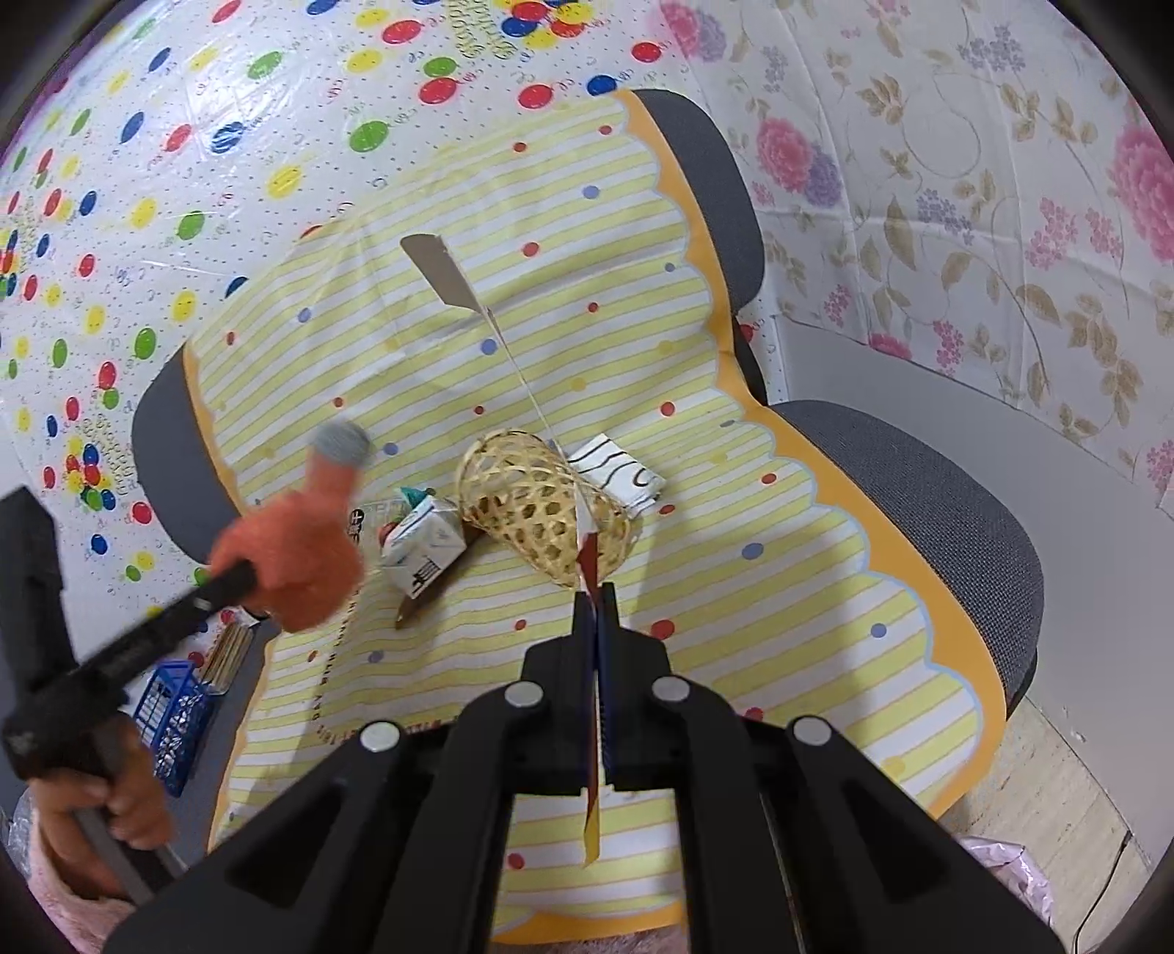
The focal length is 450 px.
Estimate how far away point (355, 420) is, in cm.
38.8
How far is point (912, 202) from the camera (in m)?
0.31
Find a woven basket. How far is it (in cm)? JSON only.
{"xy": [515, 488], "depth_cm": 30.9}
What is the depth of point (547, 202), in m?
0.34
